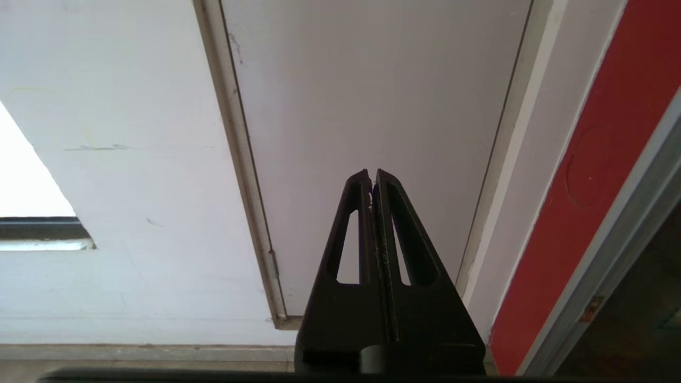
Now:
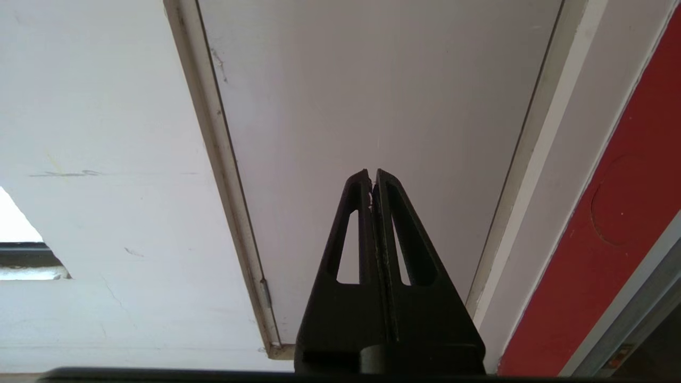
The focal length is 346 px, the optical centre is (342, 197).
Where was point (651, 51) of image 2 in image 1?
[611, 34]
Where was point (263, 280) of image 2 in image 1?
[271, 251]
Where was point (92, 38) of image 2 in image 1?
[127, 24]
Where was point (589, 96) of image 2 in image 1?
[560, 74]
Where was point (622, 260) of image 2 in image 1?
[590, 219]
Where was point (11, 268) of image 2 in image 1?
[42, 240]
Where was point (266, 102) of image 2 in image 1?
[276, 82]
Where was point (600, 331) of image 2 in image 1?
[573, 285]
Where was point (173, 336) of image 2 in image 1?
[187, 307]
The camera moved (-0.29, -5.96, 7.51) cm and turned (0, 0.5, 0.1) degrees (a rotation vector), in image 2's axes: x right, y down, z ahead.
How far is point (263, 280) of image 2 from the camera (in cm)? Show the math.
Same point in image 1: (271, 251)
Lens distortion: small
Corrected for the turn = (271, 251) rotated by (0, -0.5, -0.1) degrees = (268, 251)
Parallax in y = 251 − 280 = -29 px
Pixels from centre = 251 − 197 = 54 px
Depth = (focal length × move down − pixels from centre × move ahead) / parallax = (346 × (-5.96) − 54 × 7.51) / (-29) = (-2062.16 − 405.54) / (-29) = -2467.7 / (-29) = 85.1 cm
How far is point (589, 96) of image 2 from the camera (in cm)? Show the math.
Same point in image 1: (560, 74)
Lens distortion: small
Corrected for the turn = (560, 74) rotated by (0, -0.5, -0.1) degrees = (556, 74)
Parallax in x = 556 − 589 = -33 px
Pixels from centre = 556 − 342 = 214 px
Depth = (focal length × move right − pixels from centre × move ahead) / parallax = (346 × (-0.29) − 214 × 7.51) / (-33) = (-100.34 − 1607.14) / (-33) = -1707.48 / (-33) = 51.7 cm
